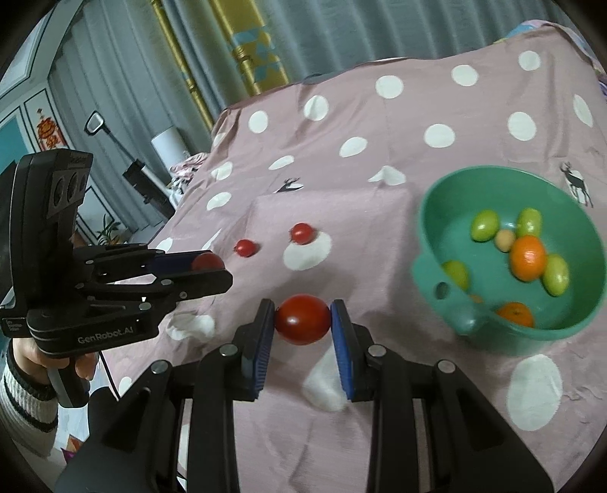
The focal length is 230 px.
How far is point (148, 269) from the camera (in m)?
0.153
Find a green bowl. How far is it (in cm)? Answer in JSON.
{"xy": [450, 208], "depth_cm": 21.9}
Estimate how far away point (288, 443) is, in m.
0.131
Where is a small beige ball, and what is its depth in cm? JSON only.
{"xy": [504, 238], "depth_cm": 18.6}
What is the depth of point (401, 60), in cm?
40.9
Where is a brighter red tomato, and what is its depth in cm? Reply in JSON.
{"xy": [302, 319], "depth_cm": 10.7}
